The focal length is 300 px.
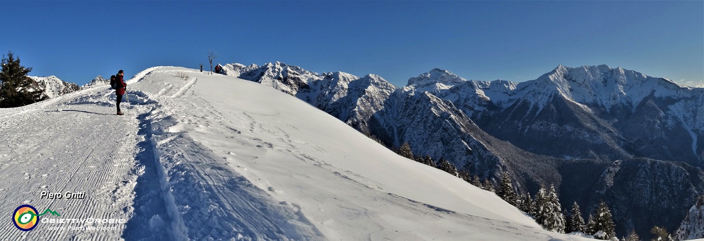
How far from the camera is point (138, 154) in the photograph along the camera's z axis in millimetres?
7211

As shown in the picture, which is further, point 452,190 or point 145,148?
point 452,190

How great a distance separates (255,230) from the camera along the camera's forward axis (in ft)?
13.9

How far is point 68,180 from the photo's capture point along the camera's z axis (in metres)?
5.55

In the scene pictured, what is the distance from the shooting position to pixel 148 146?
7789mm

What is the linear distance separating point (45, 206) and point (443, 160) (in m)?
67.2

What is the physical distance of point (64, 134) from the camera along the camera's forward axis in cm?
873

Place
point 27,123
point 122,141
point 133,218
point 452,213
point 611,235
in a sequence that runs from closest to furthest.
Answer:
1. point 133,218
2. point 452,213
3. point 122,141
4. point 27,123
5. point 611,235

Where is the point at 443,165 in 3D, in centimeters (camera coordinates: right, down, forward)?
(1932, 953, 6269)

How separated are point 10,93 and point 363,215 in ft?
120

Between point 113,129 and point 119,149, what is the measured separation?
8.74 feet

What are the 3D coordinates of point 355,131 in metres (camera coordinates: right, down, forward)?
(0.28, 0.84, 21.95)

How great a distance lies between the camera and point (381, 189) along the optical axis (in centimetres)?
770

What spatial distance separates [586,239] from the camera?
17.2 feet

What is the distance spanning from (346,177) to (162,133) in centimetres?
551

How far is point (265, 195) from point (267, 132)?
262 inches

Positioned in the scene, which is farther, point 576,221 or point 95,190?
point 576,221

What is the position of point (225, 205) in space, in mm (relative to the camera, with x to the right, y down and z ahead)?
(-2052, 1377, 4785)

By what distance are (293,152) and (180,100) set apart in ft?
29.7

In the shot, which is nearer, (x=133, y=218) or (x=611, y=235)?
(x=133, y=218)

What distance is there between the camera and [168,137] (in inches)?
323

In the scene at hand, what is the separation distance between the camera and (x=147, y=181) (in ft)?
19.0

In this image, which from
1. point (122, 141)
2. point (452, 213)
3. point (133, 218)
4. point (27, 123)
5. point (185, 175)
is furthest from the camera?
point (27, 123)
